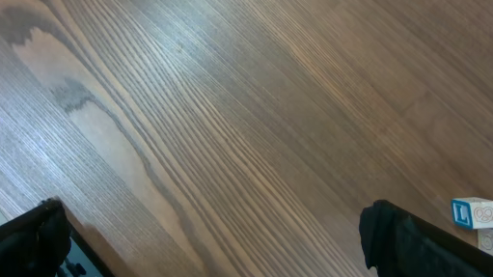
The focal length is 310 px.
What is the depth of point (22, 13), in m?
0.427
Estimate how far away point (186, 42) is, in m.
0.419
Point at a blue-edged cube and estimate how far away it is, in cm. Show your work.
Pixel: (475, 210)
Endpoints: (474, 197), (476, 228)
Size in the image = sqrt((476 - 474)^2 + (228 - 197)^2) = 31 px
Real size: about 3.5 cm
Depth = focal length * real size / size in the image = 310 * 3.5 / 31 = 35.0 cm
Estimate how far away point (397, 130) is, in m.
0.401
